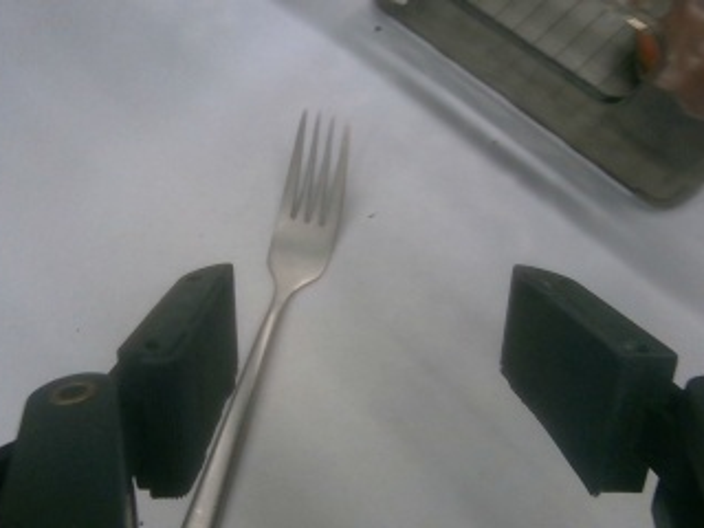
Query: What's the distance from my viewpoint to the fork at x=287, y=289? Use a full sentence.
Result: The distance between the lens and the fork at x=287, y=289 is 17.5 cm.
Query: Estimate depth: the spot at pixel x=410, y=271. Use a full sentence.
Result: From the viewpoint of this photo, the spot at pixel x=410, y=271 is 17.6 cm away.
Query: What depth does the camera see the spot at pixel x=548, y=234 at? Use a full sentence.
Result: The distance between the lens and the spot at pixel x=548, y=234 is 17.6 cm.
Query: Of the spot at pixel x=366, y=128 and the spot at pixel x=537, y=496, which lies nearer to the camera? Use a full sentence.
Result: Of the spot at pixel x=366, y=128 and the spot at pixel x=537, y=496, the camera is closer to the spot at pixel x=537, y=496.
Query: Checking: how far is the spot at pixel x=315, y=157 from my camera right now? Use a full sentence.
Result: Seen from the camera, the spot at pixel x=315, y=157 lies at a depth of 19.2 cm.
